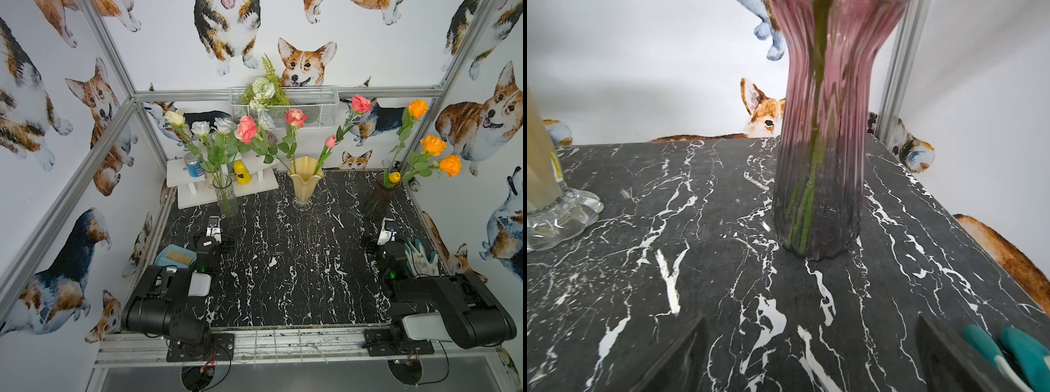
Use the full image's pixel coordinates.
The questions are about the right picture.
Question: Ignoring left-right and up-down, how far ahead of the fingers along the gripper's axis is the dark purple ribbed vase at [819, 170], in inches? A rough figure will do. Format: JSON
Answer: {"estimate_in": 4}

